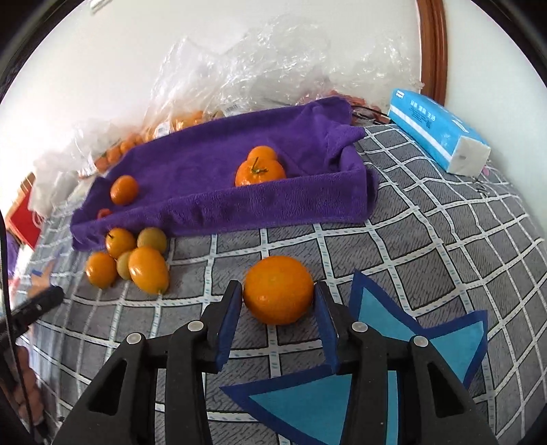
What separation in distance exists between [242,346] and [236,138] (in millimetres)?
279

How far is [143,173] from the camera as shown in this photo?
274 millimetres

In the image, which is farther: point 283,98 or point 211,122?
point 283,98

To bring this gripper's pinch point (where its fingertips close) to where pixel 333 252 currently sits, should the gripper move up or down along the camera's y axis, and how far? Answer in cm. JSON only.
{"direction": "up", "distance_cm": 2.3}

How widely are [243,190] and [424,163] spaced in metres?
0.198

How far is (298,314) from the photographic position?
105 mm

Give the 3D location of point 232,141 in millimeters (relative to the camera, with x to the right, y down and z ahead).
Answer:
(-66, -135, 286)

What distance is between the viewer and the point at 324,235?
153 millimetres

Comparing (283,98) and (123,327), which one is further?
(283,98)

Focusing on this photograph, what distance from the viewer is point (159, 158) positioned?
28.9cm

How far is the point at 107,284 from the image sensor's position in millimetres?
140

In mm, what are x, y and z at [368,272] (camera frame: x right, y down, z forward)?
(59, 26, 129)

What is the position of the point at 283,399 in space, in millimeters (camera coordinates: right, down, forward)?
(3, 83, 82)

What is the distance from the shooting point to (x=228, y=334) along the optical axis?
80 millimetres

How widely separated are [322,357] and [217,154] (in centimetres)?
26.4

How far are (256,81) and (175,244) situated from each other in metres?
0.288

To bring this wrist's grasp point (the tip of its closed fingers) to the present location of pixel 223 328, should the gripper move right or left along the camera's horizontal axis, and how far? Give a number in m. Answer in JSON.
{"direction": "left", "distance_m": 0.023}

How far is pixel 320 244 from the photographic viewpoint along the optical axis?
149 mm

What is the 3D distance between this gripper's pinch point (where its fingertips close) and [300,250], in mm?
35

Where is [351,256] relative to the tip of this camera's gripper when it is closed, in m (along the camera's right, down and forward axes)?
(0.050, -0.020, 0.011)

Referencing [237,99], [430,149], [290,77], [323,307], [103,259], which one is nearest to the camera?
[323,307]

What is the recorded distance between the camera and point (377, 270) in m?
0.128

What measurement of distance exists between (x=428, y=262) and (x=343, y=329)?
0.091 metres

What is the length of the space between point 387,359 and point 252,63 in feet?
1.286

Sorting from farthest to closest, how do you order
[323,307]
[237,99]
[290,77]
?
1. [237,99]
2. [290,77]
3. [323,307]

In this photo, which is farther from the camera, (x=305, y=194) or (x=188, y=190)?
(x=188, y=190)

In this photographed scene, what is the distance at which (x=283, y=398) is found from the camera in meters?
0.082
